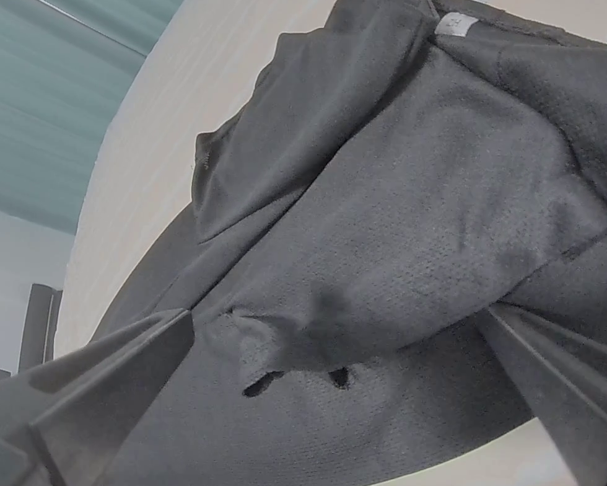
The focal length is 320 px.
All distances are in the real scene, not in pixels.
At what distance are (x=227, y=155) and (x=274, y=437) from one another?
0.17 meters

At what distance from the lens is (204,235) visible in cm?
21.9

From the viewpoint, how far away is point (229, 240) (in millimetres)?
199

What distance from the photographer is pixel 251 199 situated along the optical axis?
18.4 cm

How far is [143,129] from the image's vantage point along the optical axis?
1.890 feet

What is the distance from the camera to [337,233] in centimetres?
13.1

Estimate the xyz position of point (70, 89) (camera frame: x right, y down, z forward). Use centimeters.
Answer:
(-133.4, -76.3, 143.5)

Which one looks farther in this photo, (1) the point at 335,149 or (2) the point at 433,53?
(1) the point at 335,149

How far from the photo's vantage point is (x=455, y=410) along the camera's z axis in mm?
93

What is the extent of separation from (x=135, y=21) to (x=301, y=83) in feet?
5.50

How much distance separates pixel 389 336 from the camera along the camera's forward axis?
0.11 metres

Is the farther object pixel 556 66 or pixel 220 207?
pixel 220 207

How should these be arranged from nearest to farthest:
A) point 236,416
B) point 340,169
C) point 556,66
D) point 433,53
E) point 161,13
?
1. point 556,66
2. point 433,53
3. point 340,169
4. point 236,416
5. point 161,13

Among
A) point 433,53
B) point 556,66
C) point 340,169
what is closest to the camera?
point 556,66

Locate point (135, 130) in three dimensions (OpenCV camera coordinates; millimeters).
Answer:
(-384, -234, 651)

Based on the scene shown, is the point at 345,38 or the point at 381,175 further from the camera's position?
the point at 345,38

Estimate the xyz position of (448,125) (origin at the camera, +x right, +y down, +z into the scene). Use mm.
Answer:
(51, -39, 100)

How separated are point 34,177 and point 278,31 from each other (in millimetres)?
2421

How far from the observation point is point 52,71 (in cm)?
132.4

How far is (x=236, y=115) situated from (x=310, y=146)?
122 mm

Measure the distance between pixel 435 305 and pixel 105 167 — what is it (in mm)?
1050

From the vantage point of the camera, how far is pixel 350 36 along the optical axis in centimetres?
15.1

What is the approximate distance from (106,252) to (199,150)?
1.329 ft
